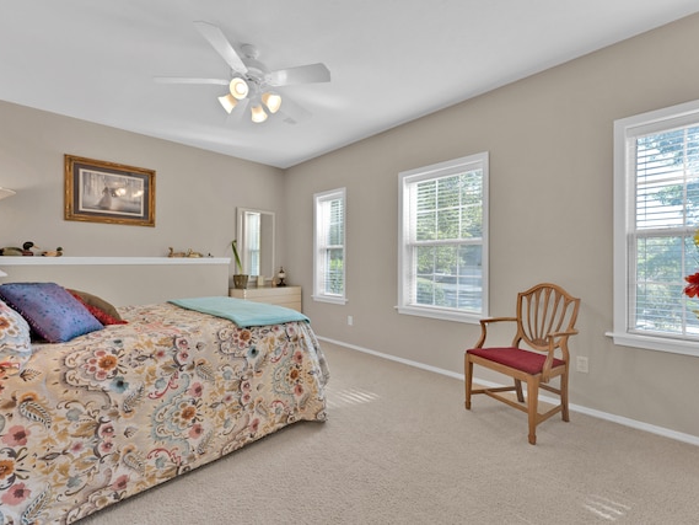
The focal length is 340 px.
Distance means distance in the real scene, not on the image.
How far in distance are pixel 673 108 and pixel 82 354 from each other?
11.9ft

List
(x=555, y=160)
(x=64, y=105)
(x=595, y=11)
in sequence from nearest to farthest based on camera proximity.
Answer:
(x=595, y=11), (x=555, y=160), (x=64, y=105)

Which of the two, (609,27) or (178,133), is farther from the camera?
(178,133)

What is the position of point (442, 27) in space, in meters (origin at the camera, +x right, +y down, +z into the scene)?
(0.62, -1.57, 2.29)

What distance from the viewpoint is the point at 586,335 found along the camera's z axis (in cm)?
260

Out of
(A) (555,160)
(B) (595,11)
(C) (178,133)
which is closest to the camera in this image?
(B) (595,11)

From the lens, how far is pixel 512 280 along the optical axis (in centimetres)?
301

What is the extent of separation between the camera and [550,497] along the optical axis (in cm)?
166

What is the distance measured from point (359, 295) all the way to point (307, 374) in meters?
2.14

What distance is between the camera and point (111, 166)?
3.83 meters

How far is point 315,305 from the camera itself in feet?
16.6

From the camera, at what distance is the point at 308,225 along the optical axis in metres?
5.15

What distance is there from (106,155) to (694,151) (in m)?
5.25

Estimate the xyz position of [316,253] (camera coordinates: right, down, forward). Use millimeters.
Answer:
(-501, -129, 5034)

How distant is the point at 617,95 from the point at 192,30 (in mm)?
3006

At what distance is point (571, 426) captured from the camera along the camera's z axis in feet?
7.81

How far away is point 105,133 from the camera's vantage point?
3.80 metres

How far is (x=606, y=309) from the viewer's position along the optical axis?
8.23 feet

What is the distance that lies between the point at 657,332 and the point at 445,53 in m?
2.44

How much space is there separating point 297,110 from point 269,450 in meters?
2.56

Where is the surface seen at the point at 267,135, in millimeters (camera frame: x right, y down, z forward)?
(-1023, -1562, 4167)

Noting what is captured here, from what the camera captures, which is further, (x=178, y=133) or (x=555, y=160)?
(x=178, y=133)
